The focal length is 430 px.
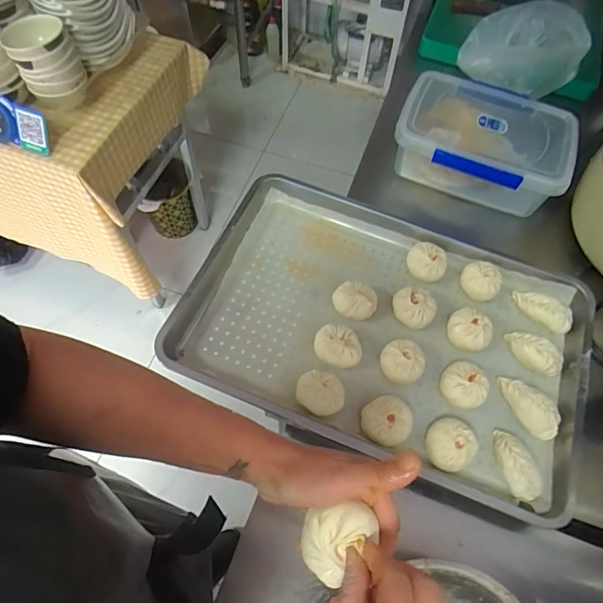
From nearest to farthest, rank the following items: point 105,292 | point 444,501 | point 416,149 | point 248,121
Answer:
point 444,501, point 416,149, point 105,292, point 248,121

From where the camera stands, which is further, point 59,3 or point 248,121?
point 248,121

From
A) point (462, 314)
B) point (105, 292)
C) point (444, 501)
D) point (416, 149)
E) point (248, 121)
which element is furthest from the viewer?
point (248, 121)

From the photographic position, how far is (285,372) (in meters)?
0.634

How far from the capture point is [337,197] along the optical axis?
773 mm

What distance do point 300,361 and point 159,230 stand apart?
124.2 cm

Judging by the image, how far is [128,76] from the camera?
3.560ft

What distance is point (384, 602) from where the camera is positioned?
0.251 meters

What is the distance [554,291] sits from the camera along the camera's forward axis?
69.6 cm

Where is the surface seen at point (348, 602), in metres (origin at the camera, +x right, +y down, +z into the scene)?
(0.031, 0.196, 0.274)

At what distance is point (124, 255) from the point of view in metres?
1.185

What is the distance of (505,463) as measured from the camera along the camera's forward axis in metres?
0.552

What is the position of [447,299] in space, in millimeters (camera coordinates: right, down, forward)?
(240, -2, 701)

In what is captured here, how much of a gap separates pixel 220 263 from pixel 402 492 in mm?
434

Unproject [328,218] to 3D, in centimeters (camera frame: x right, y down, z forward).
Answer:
(4.8, -14.6, 76.8)

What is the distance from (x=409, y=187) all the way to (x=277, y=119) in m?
1.410

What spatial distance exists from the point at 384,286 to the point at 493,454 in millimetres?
297

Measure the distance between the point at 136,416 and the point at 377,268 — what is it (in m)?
0.487

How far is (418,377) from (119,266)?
3.164 feet

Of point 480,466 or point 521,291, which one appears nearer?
point 480,466

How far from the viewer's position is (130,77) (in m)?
1.085

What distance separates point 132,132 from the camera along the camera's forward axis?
1062 millimetres

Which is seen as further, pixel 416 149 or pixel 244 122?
pixel 244 122
